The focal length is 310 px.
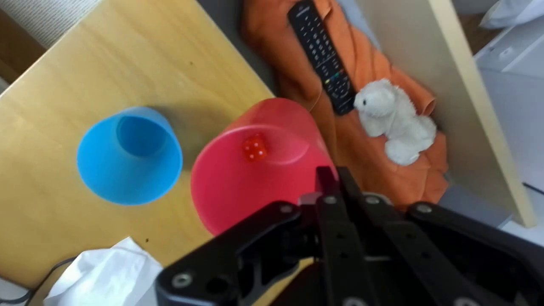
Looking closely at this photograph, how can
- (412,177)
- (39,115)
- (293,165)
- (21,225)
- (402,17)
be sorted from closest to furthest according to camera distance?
1. (293,165)
2. (39,115)
3. (21,225)
4. (402,17)
5. (412,177)

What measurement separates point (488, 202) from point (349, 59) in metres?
0.482

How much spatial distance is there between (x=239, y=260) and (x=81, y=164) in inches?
7.99

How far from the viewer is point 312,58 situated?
542 mm

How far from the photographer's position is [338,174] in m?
0.158

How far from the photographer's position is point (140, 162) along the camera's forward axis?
0.325 m

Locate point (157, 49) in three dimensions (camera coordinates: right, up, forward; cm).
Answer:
(-11.2, 10.1, 30.0)

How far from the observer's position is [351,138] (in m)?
0.617

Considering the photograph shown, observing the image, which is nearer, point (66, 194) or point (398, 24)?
point (66, 194)

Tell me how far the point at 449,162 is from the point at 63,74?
0.762 meters

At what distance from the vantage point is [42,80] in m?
0.283

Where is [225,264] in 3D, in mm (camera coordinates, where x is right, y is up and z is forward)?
(-14, -32, 91)

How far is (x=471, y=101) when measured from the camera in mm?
502

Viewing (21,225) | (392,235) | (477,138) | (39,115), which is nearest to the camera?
(392,235)

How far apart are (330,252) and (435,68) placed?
0.526 m

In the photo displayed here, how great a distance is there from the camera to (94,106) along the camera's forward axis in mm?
301

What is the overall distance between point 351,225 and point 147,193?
216 mm

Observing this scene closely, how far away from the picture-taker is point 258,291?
4.20 inches

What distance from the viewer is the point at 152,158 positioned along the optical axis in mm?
329

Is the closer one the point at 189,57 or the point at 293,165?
the point at 293,165

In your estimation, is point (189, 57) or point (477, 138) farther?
point (477, 138)

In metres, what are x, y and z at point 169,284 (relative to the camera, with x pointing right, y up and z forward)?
(-0.028, -0.034, 0.082)

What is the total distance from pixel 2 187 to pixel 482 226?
0.388 metres
